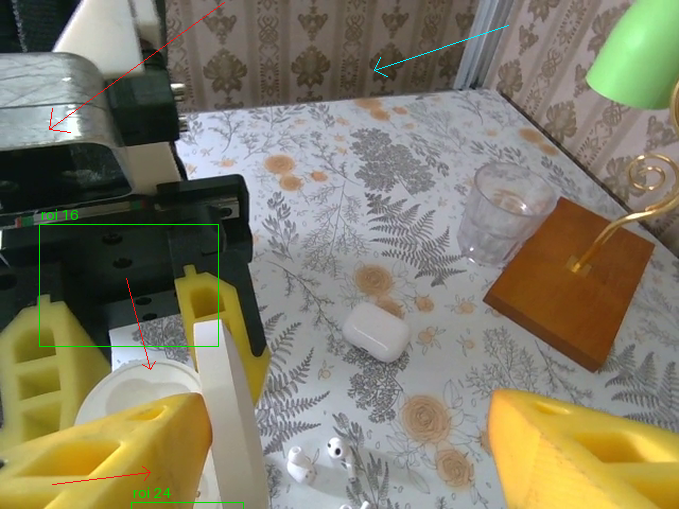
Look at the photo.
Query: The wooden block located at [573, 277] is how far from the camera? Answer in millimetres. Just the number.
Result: 443
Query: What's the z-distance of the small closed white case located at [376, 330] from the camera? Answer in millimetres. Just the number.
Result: 373
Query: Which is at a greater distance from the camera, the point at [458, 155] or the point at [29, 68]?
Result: point at [458, 155]
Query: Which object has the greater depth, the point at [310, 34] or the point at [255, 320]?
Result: point at [310, 34]
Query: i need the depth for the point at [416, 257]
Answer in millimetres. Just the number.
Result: 463
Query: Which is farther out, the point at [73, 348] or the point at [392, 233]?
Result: point at [392, 233]
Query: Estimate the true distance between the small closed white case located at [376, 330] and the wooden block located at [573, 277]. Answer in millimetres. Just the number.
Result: 234
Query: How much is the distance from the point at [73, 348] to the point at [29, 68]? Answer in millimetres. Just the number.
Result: 82
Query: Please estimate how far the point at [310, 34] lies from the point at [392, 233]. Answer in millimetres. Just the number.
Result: 389
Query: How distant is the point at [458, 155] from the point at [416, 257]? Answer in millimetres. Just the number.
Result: 222
